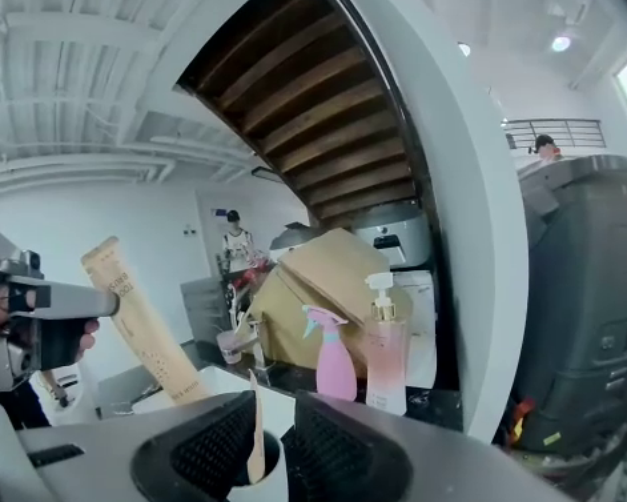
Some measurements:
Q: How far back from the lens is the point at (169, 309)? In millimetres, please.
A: Its depth is about 2041 millimetres.
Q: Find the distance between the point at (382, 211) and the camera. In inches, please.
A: 55.5 inches.
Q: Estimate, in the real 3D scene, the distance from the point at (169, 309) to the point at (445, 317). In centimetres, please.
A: Just about 299.1 centimetres.
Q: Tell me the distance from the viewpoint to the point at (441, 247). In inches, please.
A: Somewhere near 80.6 inches.
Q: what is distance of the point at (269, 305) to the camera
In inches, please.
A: That's 20.5 inches.
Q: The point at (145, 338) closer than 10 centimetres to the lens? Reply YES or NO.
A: NO
